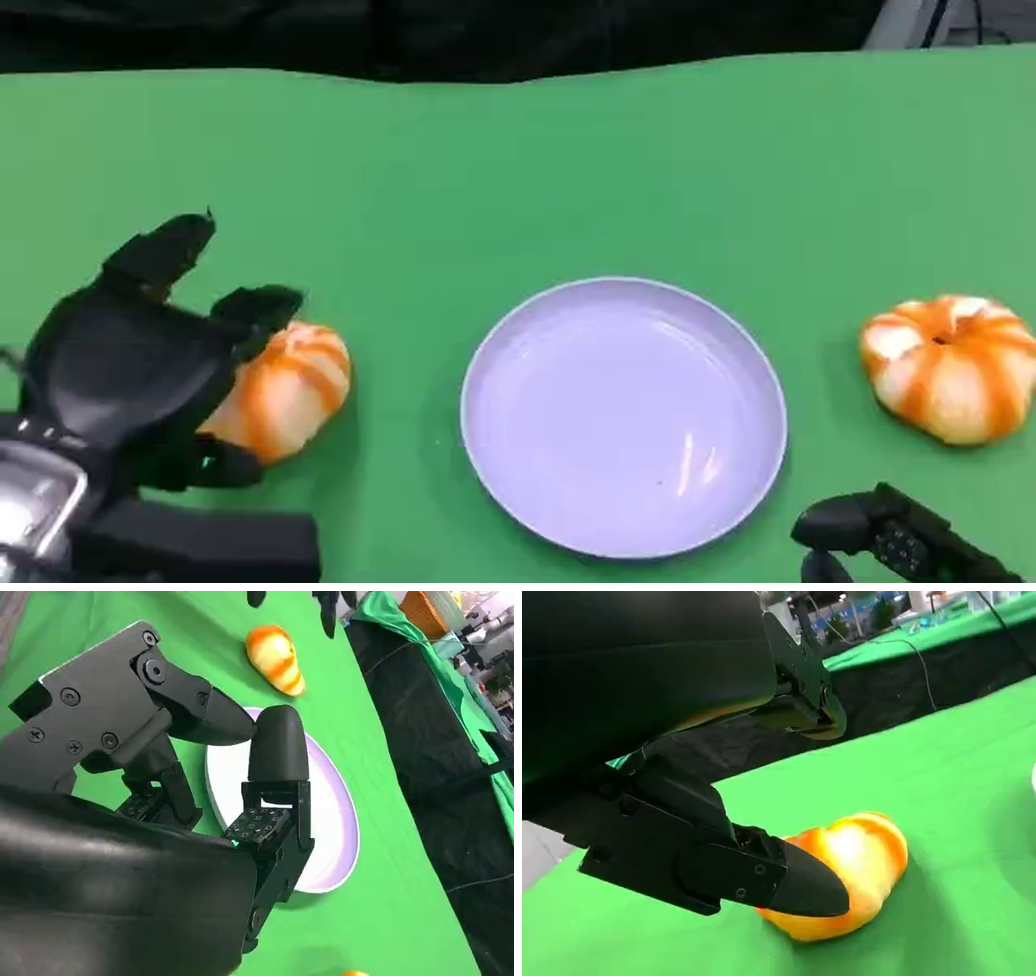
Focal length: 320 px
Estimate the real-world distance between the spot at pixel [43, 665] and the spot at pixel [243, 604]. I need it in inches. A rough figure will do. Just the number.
15
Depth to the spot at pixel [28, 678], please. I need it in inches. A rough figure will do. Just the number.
9
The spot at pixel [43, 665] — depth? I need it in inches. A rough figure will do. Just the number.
10
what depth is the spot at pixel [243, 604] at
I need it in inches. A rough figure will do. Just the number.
21
